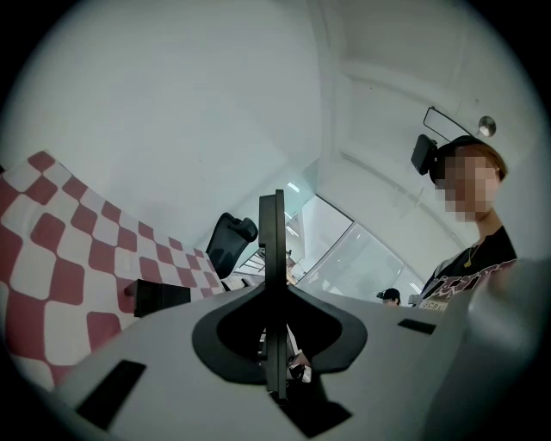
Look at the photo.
what is distance between the surface at (278, 270) and the surface at (341, 135)
2.88 m
Find the distance between the surface at (318, 209) and the camera.
2.73 m
Distance from the surface at (318, 209) to the surface at (306, 176)?
1.07 m
Compute the depth of the surface at (278, 270) in camera coordinates.
0.10 m
Which is nearer in depth, the surface at (385, 247) or the surface at (266, 142)?
the surface at (266, 142)
If you stretched a string from the surface at (266, 142) straight to the surface at (393, 190), how long would it be?
2.62 m
